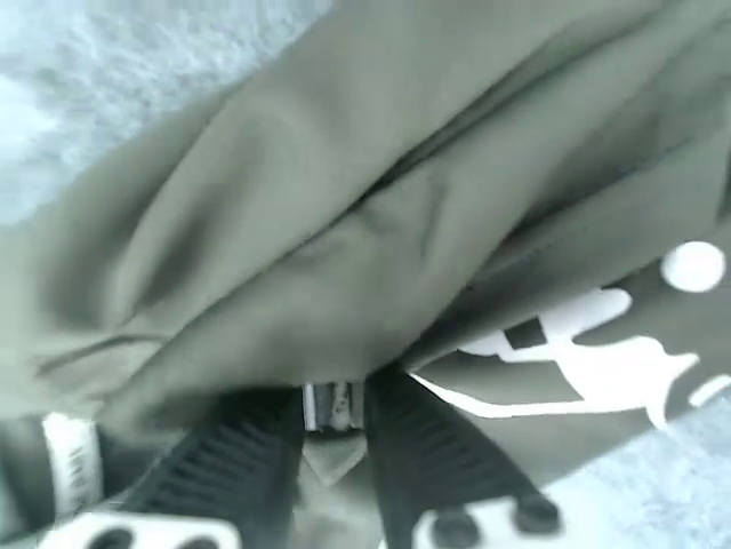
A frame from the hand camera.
The camera sees the olive shirt near (377, 219) at a depth of 142 mm.
The camera sees point (660, 224) at a depth of 150 mm.
The camera sees point (328, 526) at a depth of 192 mm.
The camera sees point (39, 112) at a depth of 108 mm.
